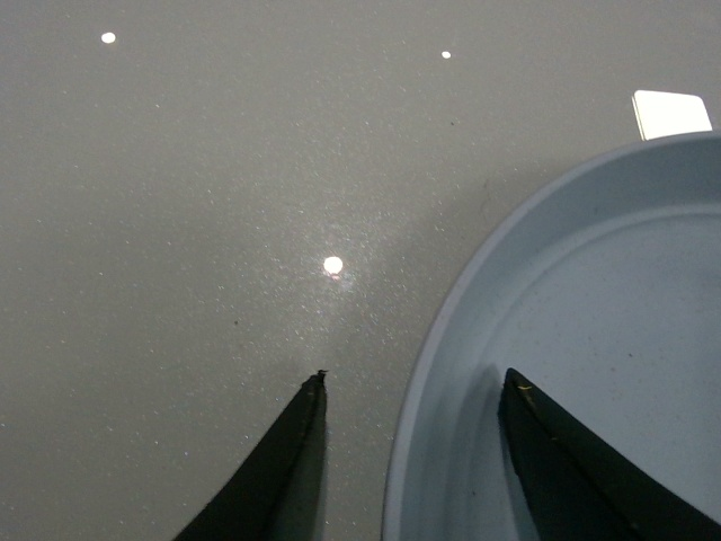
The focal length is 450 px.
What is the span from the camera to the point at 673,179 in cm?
11.6

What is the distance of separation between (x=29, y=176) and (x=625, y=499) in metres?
0.175

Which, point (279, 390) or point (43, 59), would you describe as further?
point (43, 59)

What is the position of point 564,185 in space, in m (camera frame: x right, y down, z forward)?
(0.045, -0.020, 0.099)

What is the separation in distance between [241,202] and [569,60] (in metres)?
0.137

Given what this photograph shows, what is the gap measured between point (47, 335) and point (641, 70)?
220mm

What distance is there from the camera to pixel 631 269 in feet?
0.397

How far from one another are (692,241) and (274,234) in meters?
0.119

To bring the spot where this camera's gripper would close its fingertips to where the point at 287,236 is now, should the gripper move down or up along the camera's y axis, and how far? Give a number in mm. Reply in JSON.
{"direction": "up", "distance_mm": 33}

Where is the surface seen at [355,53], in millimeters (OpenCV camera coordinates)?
(-2, -84, 169)

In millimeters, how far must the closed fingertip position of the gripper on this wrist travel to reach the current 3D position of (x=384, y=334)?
19

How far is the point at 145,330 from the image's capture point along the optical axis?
0.119 metres

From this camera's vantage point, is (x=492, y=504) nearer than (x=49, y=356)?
Yes

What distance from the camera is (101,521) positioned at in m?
0.101

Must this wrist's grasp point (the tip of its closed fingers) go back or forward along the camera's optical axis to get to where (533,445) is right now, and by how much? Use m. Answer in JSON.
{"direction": "back", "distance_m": 0.021}

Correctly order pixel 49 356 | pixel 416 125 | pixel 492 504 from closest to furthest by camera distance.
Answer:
pixel 492 504 → pixel 49 356 → pixel 416 125

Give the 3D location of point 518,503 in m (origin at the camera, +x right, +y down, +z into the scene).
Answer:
(0.030, 0.043, 0.085)

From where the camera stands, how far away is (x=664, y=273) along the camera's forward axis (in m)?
0.122

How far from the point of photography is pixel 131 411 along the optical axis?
110 mm

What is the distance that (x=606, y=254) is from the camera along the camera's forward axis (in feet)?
0.398

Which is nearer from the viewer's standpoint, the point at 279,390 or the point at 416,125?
the point at 279,390

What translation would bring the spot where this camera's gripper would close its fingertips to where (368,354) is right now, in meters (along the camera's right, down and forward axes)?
(-0.007, -0.001, 0.016)

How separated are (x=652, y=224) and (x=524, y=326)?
0.166 ft

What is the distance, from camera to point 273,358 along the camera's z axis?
0.116m

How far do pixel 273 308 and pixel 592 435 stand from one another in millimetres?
80

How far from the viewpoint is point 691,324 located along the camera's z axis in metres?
0.117

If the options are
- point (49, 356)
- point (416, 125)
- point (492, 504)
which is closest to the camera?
point (492, 504)
